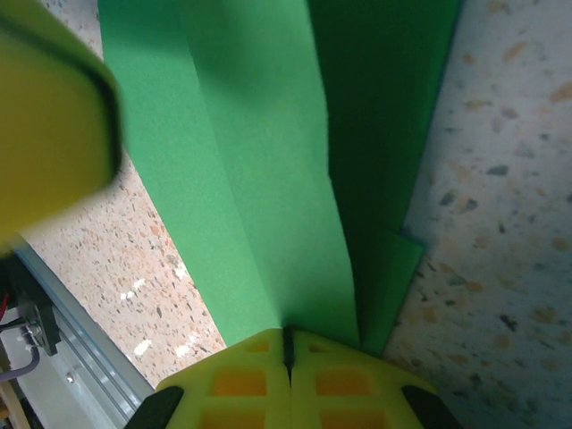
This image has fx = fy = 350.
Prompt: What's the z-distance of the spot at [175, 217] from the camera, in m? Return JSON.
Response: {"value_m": 0.109}

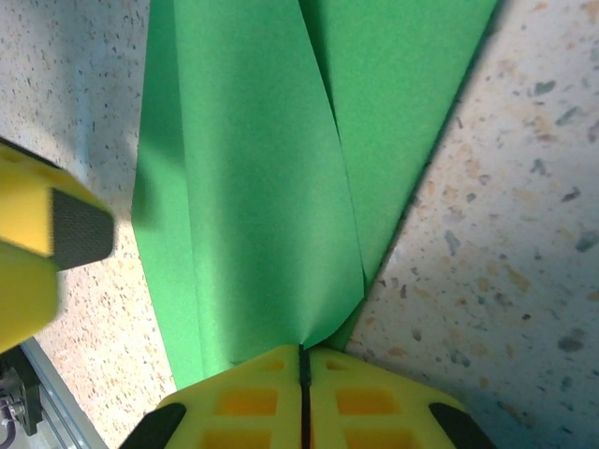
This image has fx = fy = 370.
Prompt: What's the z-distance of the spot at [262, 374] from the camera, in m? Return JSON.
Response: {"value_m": 0.074}

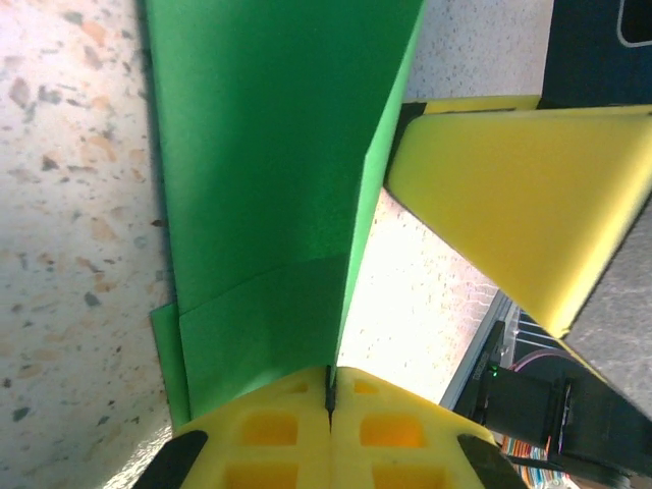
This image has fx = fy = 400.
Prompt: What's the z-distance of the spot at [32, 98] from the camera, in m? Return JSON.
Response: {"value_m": 0.055}

